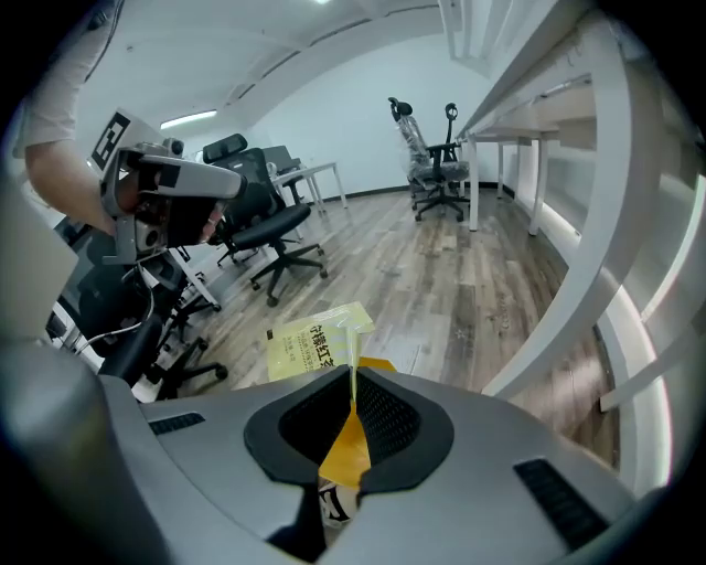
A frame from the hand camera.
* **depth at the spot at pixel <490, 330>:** 51.7 cm
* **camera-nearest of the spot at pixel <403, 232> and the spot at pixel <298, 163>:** The spot at pixel <403, 232>
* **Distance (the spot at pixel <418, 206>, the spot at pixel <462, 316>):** 159.4 cm
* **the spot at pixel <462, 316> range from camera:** 60.4 cm
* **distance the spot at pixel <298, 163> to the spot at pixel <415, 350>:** 280.4 cm
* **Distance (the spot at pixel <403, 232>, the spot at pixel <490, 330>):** 103.9 cm
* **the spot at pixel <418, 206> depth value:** 176.6 cm
